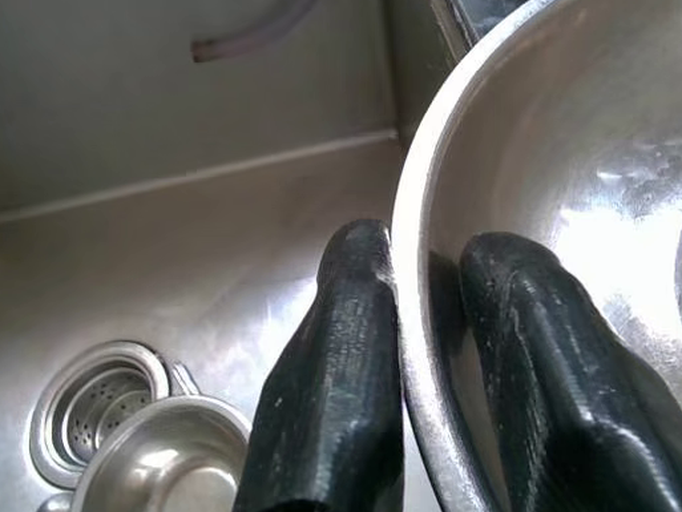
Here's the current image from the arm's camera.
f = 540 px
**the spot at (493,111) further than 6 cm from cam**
Yep.

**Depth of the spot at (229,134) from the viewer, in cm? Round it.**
45

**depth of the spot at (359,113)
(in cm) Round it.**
45

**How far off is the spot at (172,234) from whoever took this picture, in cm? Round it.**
46

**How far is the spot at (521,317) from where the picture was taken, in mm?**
69

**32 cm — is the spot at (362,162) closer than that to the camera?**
Nope.

